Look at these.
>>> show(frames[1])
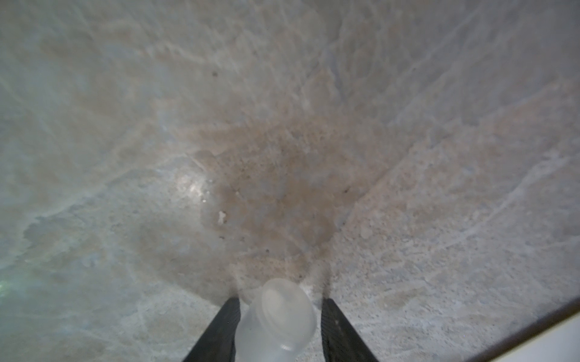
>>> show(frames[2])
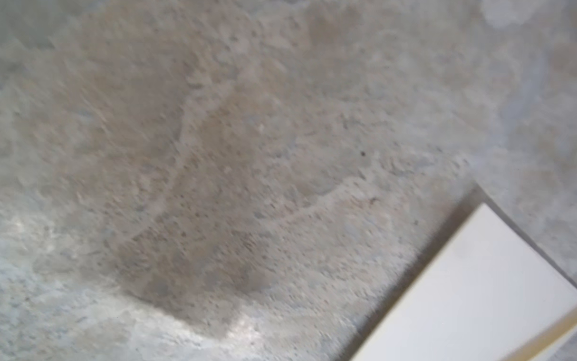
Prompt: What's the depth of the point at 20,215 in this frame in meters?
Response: Around 0.074 m.

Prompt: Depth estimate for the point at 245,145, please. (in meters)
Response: Around 0.091 m.

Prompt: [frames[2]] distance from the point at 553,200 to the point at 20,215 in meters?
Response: Around 0.185 m.

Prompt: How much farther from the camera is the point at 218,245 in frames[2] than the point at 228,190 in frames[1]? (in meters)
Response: 0.027 m.

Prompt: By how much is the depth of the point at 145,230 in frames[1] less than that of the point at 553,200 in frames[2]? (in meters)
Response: 0.067 m.

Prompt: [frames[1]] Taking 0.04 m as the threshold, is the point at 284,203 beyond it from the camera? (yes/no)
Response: Yes.

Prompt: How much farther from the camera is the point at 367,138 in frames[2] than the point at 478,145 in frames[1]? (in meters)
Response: 0.035 m.

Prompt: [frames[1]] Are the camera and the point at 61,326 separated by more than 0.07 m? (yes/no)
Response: Yes.

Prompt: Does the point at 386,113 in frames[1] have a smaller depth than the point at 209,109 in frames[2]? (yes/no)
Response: Yes.

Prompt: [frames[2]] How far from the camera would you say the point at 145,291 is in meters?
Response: Around 0.093 m.

